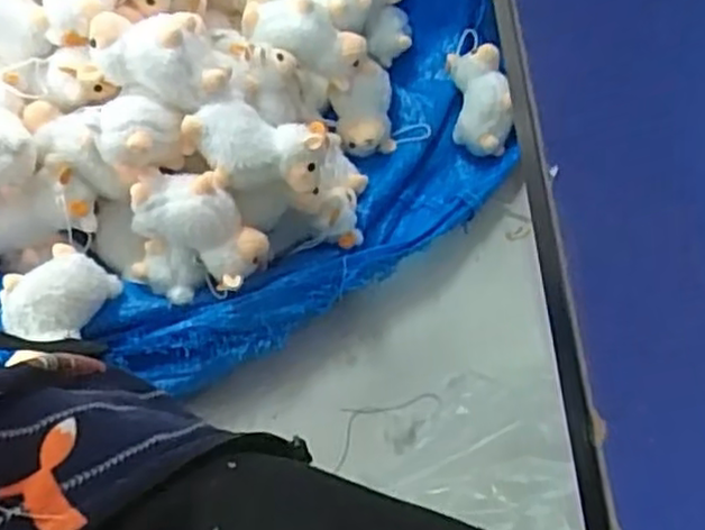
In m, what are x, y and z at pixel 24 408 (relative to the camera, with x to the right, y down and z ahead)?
(-0.144, 0.063, 0.331)

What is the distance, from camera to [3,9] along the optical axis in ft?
2.25

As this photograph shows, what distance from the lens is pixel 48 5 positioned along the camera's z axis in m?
0.69

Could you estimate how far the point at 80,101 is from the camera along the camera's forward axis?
688 mm

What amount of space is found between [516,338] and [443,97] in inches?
11.88

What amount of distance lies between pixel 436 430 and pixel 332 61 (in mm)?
387

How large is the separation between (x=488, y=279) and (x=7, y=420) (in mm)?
574

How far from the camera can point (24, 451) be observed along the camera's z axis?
31.2 cm

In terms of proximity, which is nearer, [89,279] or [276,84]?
[89,279]

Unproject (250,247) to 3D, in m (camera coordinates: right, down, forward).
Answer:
(-0.092, -0.016, 0.680)

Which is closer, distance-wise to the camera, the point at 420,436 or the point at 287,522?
the point at 287,522

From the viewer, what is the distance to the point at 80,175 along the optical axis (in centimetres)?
68.6

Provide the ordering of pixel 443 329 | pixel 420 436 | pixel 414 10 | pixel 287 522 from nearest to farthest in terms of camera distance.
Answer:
pixel 287 522 < pixel 420 436 < pixel 443 329 < pixel 414 10

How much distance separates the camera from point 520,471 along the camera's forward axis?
61.4 cm

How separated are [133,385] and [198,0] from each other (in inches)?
19.63

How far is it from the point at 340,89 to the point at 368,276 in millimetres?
217

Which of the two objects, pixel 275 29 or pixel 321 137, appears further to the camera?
pixel 275 29

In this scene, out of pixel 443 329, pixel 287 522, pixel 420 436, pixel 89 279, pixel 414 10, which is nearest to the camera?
pixel 287 522

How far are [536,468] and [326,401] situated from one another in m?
0.22

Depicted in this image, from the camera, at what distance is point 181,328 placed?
67.2 centimetres

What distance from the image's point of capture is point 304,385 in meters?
0.74

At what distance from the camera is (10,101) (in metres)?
0.68

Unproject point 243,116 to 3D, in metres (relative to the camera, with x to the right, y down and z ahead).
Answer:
(-0.096, -0.131, 0.663)
